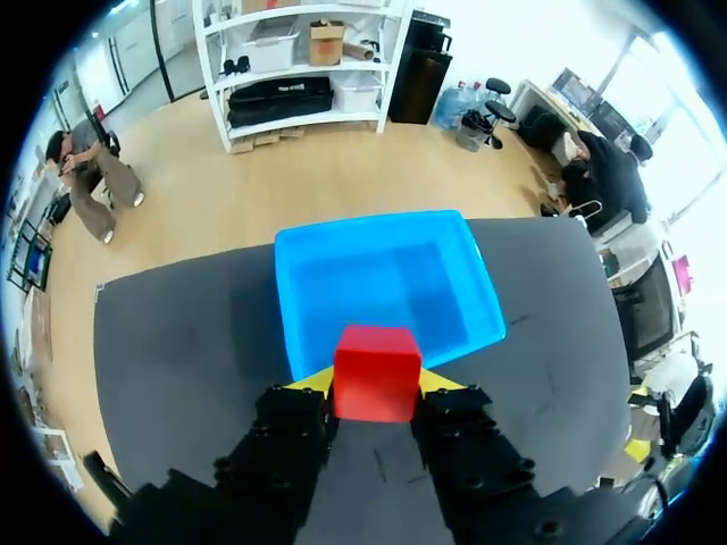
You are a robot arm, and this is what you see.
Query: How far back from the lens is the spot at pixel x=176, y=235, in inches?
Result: Around 39.5 inches
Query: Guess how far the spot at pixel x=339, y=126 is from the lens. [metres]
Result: Around 1.468 metres
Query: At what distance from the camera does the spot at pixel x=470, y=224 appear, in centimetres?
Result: Around 37.3 centimetres
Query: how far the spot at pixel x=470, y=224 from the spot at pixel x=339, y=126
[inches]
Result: Around 60.7 inches
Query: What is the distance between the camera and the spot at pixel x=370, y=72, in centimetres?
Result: Around 126.7 centimetres
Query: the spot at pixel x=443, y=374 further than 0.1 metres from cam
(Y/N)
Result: Y
